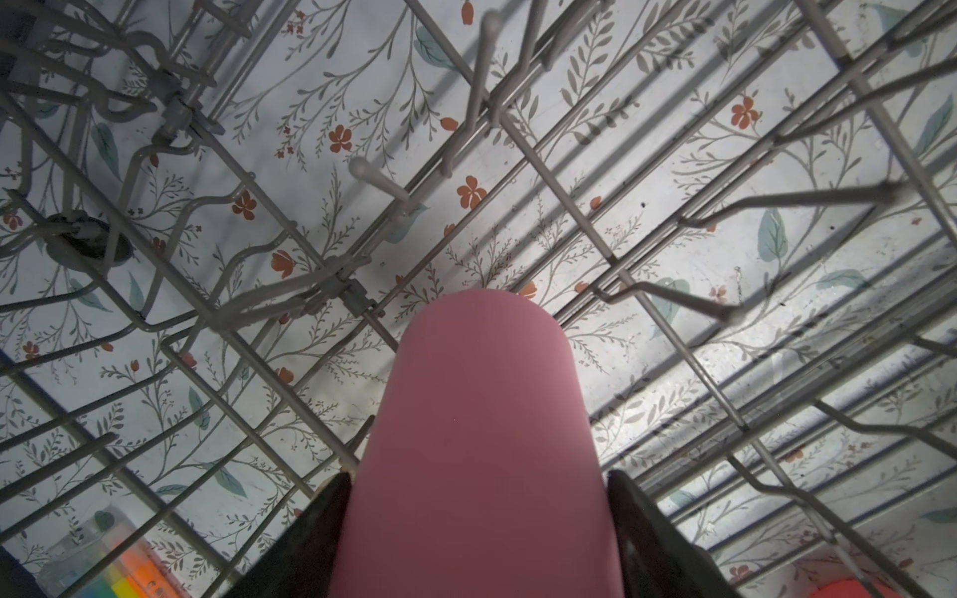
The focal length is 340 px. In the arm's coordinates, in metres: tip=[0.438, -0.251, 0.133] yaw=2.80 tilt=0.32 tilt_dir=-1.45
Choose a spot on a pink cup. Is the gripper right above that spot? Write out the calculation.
Pink cup: pixel (486, 413)
Spot straight below the gripper: (502, 352)
Error right in the picture ≈ 0.005 m (measured in the arm's xy plane; from this camera angle, the point appears left of the landing spot)
Error up in the picture ≈ 0.026 m (measured in the arm's xy plane; from this camera angle, the point appears below the landing spot)
Picture right, in the arm's axes = (cos(yaw), sin(yaw)) = (cos(2.80), sin(2.80)) = (-0.942, 0.335)
Picture up, in the arm's axes = (-sin(yaw), cos(yaw)) = (-0.335, -0.942)
Move = error right × picture right + error up × picture up = 0.005 × (-0.942, 0.335) + 0.026 × (-0.335, -0.942) = (-0.013, -0.023) m
Target = tip + move = (0.438, -0.251) + (-0.013, -0.023) = (0.425, -0.274) m
Distance to move = √((-0.013)² + (-0.023)²) = 0.026 m
Lined up (within 0.02 m)? 0.026 ≥ 0.02, so no
